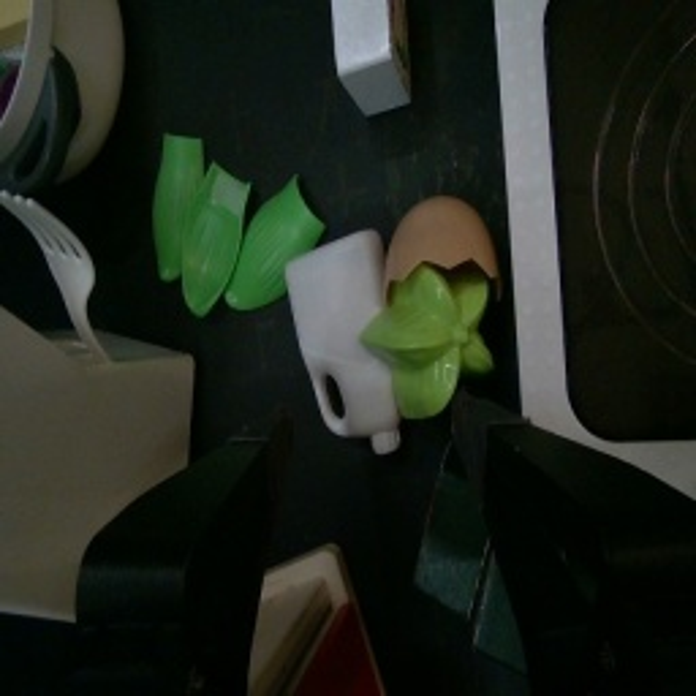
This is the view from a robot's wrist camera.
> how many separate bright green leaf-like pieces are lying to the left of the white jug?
there are three of them.
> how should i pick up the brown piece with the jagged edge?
gently, without squeezing it
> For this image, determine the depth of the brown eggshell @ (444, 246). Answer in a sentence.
In camera coordinates, the brown eggshell @ (444, 246) has a depth of 14.7 centimetres.
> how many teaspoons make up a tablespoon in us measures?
there are three teaspoons in a tablespoon.
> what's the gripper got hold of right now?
nothing, it's empty
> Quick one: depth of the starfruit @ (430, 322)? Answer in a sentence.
From where the picture was taken, the starfruit @ (430, 322) is about 14.9 centimetres away.
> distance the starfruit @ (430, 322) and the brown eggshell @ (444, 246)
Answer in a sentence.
The distance of the starfruit @ (430, 322) from the brown eggshell @ (444, 246) is about 2.0 centimetres.
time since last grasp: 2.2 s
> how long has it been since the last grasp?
it's been 2.2 seconds since the last grasp.
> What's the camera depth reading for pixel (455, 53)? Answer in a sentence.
Pixel (455, 53) lies at roughly 17.3 centimetres from the camera.
